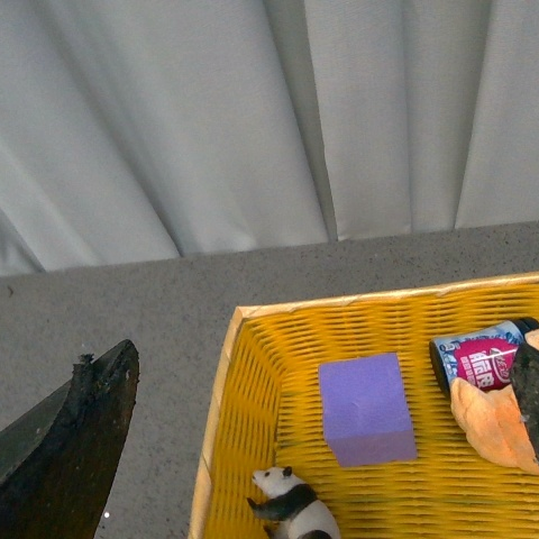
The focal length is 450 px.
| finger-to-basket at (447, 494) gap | 27 cm. |
